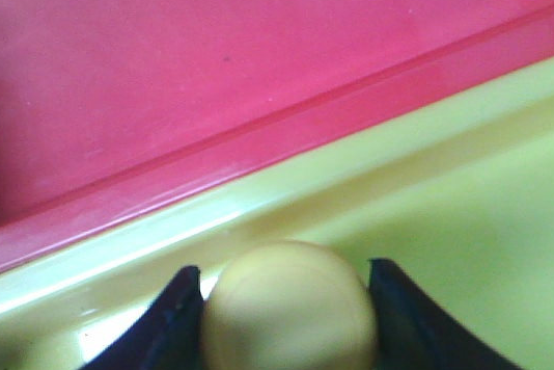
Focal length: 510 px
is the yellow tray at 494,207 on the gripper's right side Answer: yes
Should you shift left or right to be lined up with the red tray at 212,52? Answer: left
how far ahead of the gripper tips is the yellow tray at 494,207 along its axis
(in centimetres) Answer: 7.8 cm
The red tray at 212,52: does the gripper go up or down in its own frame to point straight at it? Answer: up
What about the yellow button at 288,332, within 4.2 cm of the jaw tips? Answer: yes
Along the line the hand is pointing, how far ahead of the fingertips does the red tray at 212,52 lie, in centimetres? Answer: 11.5 cm
